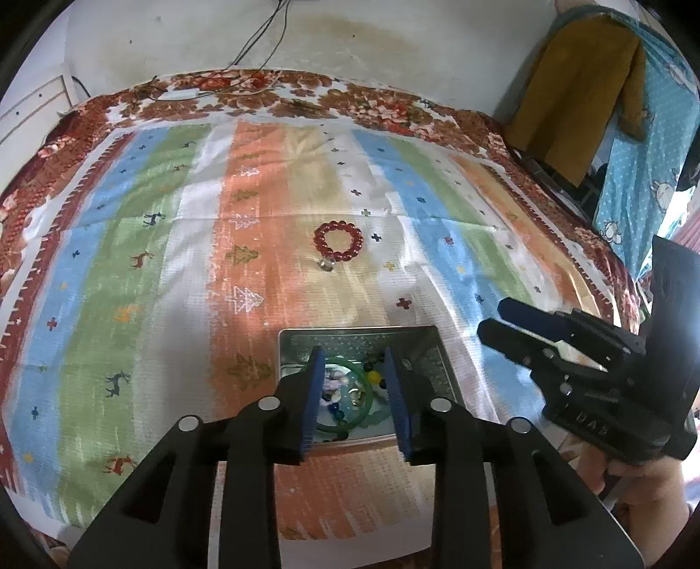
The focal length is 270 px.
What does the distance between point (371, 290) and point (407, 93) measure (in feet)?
3.48

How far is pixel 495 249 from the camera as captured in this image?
1.615 feet

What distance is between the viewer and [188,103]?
568mm

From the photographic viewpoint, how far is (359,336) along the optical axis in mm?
226

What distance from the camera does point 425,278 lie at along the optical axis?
0.37 metres

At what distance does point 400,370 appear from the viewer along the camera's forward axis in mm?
98

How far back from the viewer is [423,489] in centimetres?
19.0

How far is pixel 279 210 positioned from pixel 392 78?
95.4cm

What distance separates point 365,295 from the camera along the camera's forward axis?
0.33 m

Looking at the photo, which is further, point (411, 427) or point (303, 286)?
point (303, 286)

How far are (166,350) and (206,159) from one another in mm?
391

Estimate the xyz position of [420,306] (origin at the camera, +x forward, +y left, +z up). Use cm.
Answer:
(33.7, -8.3, -2.2)

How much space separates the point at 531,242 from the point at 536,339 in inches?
23.34

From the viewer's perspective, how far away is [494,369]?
30.4cm

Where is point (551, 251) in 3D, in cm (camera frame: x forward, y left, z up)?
(58.6, -53.7, 10.4)

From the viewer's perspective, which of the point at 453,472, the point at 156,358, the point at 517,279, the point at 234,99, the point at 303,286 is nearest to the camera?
the point at 453,472

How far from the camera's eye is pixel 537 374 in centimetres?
11.2

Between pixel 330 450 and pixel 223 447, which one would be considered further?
pixel 330 450

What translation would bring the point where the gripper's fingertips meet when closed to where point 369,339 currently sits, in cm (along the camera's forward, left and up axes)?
(10.2, -1.3, -1.0)

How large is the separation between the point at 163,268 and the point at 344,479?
30.1cm

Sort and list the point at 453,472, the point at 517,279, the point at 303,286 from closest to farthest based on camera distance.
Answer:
the point at 453,472 < the point at 303,286 < the point at 517,279

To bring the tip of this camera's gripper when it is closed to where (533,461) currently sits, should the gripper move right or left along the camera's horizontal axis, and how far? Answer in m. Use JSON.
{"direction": "right", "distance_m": 0.046}

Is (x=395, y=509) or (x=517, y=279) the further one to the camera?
(x=517, y=279)

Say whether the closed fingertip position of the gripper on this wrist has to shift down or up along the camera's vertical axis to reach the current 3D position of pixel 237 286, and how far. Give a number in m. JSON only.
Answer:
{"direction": "up", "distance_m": 0.037}

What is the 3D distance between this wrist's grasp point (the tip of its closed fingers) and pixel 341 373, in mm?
125

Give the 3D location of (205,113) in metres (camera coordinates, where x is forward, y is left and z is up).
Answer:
(0.557, 0.425, 0.501)

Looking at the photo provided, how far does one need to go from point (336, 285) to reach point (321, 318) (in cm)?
5.3
